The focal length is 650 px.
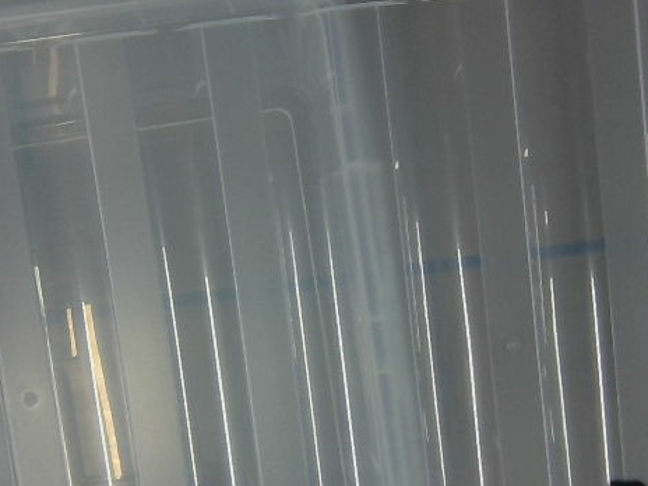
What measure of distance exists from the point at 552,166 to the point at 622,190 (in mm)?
58

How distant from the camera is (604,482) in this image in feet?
1.649

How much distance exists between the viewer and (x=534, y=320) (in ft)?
1.635

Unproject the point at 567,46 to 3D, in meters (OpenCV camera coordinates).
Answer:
(0.184, -0.149, 0.488)

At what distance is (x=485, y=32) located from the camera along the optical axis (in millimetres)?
490

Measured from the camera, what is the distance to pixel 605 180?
492 mm

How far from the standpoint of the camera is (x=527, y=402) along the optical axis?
1.646 feet

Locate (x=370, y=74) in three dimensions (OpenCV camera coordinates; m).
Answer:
(0.035, -0.127, 0.493)

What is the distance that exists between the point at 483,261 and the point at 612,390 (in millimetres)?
145

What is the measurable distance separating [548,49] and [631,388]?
0.272 m

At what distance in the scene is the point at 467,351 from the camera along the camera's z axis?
1.645ft

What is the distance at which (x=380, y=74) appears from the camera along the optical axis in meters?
0.493

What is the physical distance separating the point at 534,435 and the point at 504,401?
3.6 centimetres

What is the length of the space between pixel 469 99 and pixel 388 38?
76mm

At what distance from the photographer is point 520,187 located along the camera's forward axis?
1.621 ft

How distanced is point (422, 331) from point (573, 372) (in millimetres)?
124

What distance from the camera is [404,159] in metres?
0.495

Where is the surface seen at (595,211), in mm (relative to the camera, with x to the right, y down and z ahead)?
(210, -24, 493)
